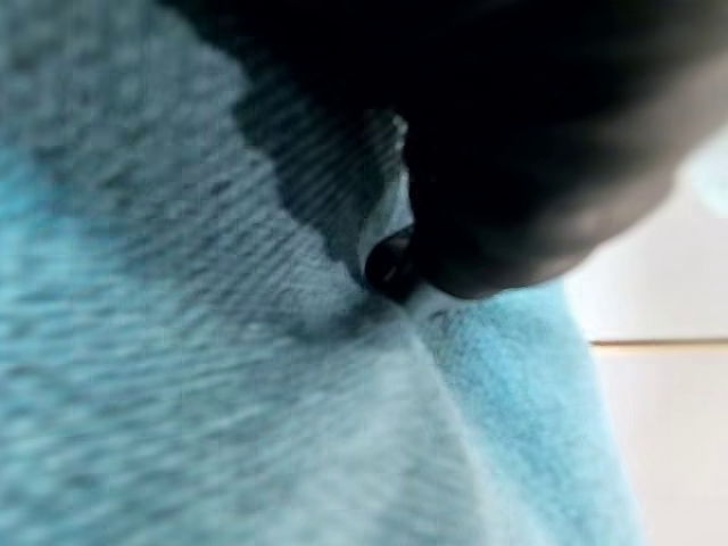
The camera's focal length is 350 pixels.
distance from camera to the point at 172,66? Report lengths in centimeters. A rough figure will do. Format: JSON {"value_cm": 6}
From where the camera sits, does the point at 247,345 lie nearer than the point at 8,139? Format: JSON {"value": false}
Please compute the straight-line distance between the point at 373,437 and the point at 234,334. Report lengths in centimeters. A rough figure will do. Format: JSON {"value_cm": 4}
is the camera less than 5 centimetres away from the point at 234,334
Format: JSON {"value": false}
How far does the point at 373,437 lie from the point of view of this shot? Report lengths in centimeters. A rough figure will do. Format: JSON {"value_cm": 8}
